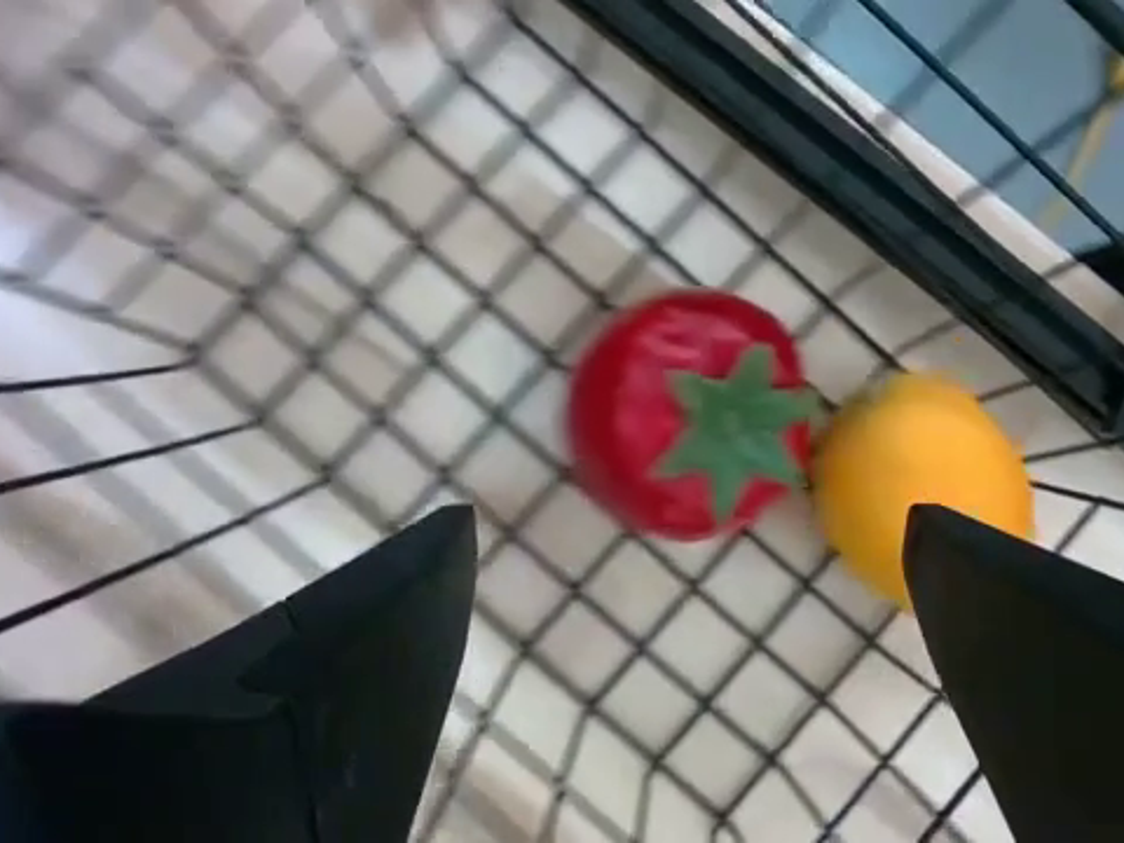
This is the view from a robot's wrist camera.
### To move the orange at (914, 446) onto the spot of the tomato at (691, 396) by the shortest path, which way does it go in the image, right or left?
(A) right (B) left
B

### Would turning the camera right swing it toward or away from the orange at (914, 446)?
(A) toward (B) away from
A

